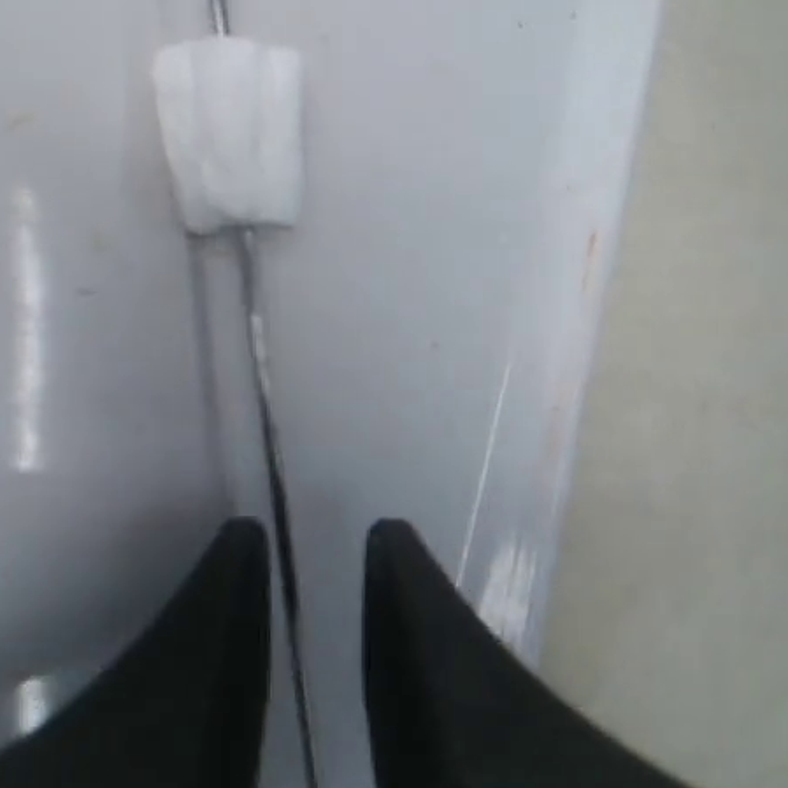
- How wide does the hand have to open to take the white block?
(a) 1.1 centimetres
(b) 2.2 centimetres
- b
